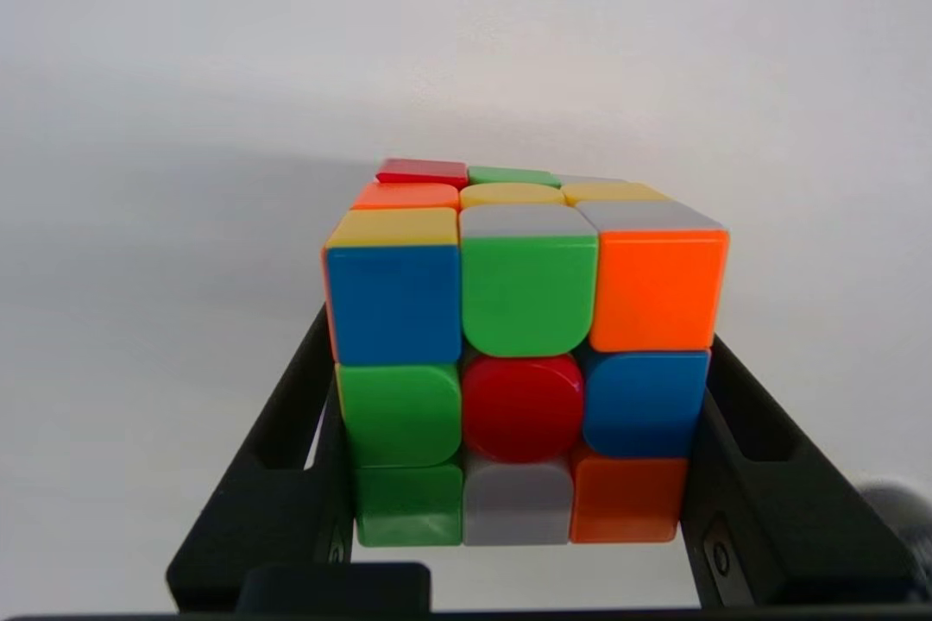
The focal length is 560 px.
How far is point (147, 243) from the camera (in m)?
0.207
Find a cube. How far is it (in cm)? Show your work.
Location: (661, 242)
Endpoints: (598, 276), (722, 276)
Size in the image = 722 − 598 = 124 px
Physical size ≈ 1.9 cm
Distance from the camera = focal length × physical size / size in the image = 560 × 1.9 / 124 = 8.6 cm
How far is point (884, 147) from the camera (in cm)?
18.8
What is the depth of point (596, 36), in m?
0.182
